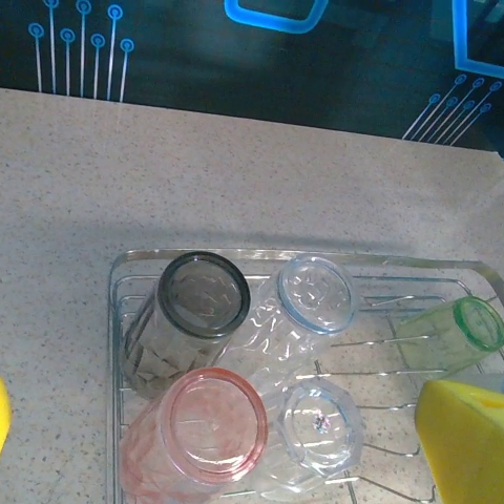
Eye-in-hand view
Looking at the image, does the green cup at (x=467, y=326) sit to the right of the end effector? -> yes
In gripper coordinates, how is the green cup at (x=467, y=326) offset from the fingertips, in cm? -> 24.2 right / 16.3 down / 24.5 forward
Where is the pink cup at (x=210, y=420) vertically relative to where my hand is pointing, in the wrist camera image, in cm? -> 10.8 down
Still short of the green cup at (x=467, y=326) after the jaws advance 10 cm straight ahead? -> yes
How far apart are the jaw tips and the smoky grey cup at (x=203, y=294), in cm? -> 16.7
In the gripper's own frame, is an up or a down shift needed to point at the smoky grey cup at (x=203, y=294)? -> down
